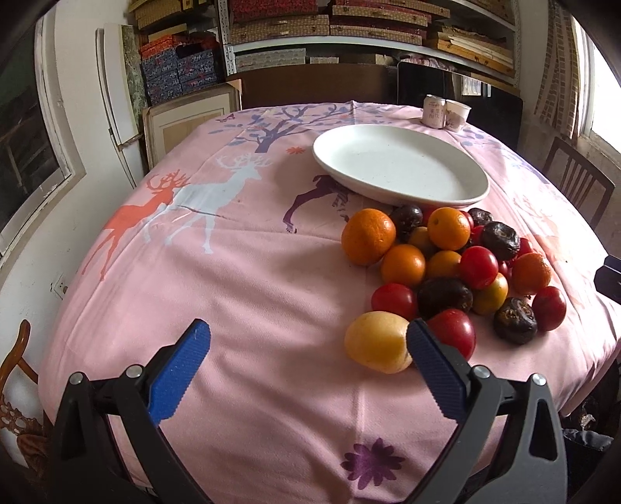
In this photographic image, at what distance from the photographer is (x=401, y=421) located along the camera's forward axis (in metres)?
0.102

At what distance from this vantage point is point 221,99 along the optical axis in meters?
1.049

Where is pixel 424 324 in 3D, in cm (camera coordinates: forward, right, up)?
(9.9, 5.5, -3.2)

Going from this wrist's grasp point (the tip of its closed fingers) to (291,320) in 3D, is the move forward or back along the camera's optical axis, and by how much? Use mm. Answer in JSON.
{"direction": "forward", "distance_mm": 35}

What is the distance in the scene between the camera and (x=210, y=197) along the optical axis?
292 millimetres

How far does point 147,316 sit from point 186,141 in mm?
501

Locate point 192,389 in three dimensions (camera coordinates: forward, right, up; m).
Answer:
(0.124, -0.075, -0.087)

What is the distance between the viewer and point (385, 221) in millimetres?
177

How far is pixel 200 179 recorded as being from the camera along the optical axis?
1.068 ft

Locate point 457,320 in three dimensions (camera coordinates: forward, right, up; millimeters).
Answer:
(117, 88, -38)

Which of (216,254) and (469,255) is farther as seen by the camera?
(216,254)

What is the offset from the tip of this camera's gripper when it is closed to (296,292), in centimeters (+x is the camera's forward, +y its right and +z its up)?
(5.2, -0.8, 0.6)

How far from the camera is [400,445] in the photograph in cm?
9.1

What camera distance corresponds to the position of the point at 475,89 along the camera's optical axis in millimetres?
1623

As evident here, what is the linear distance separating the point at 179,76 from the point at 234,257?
5.089ft

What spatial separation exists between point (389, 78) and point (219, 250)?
4.434 feet

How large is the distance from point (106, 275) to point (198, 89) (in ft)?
4.555

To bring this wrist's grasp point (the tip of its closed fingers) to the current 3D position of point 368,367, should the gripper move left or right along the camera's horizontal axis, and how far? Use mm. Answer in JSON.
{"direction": "right", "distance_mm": 35}

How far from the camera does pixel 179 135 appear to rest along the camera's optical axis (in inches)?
44.42

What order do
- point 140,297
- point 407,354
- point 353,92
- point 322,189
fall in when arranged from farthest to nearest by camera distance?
point 353,92 → point 322,189 → point 140,297 → point 407,354

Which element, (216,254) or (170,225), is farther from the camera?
(170,225)

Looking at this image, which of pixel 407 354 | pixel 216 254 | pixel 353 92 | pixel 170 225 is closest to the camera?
pixel 407 354

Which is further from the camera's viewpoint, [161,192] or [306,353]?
[161,192]

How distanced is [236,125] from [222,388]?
61.7 centimetres

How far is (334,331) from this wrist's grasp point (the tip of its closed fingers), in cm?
3.7

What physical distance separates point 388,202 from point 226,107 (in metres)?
1.252

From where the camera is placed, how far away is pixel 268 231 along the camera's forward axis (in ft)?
0.784
